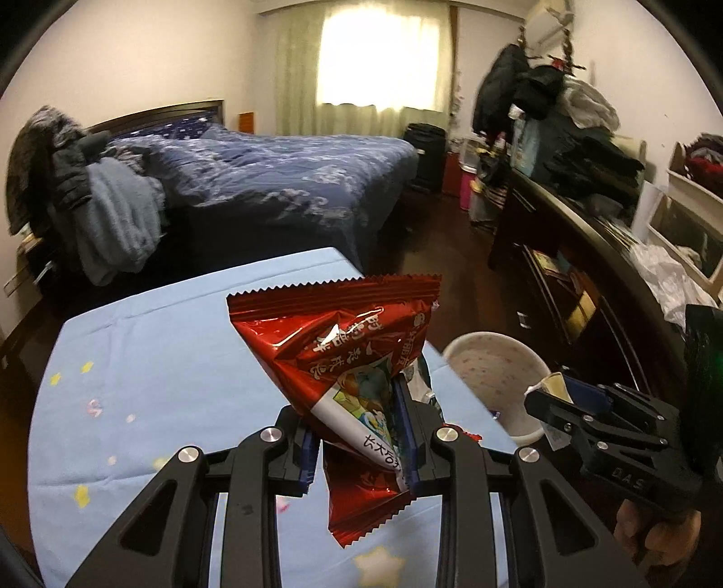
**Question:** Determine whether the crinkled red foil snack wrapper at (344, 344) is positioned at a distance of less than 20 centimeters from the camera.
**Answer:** Yep.

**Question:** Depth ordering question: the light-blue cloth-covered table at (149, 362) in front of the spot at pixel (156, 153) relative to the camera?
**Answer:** Yep.

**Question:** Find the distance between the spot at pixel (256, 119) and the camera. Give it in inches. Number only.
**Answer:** 105.9

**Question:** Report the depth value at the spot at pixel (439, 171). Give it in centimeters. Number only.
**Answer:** 252.5

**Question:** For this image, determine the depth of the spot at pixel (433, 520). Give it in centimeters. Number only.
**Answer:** 17.1

